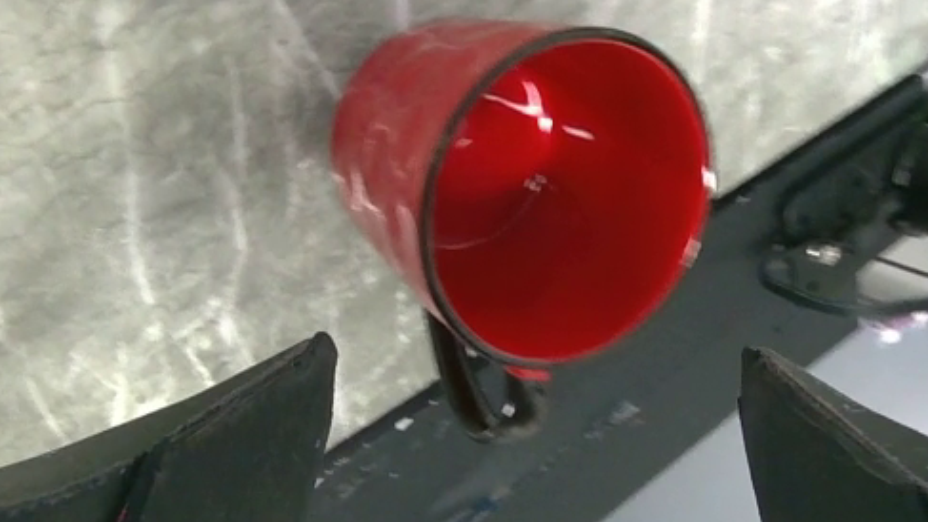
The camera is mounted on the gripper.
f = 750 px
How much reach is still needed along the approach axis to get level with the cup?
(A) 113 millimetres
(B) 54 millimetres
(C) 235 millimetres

A

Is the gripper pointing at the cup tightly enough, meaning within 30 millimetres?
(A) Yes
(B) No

B

